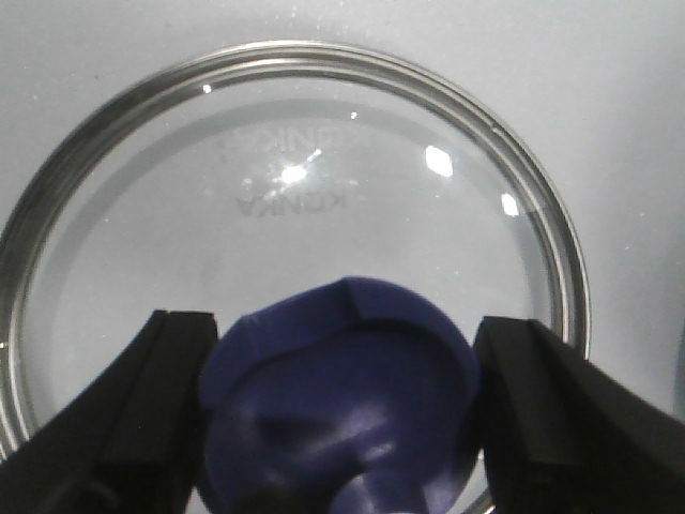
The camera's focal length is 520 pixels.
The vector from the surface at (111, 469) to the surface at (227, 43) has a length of 12.6 cm.
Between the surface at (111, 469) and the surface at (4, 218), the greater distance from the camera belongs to the surface at (4, 218).
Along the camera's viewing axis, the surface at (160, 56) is 16.0 cm out.
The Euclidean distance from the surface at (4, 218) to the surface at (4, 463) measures 11.1 cm.
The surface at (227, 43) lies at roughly 16.1 cm from the camera.
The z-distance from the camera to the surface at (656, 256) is 18.3 cm.
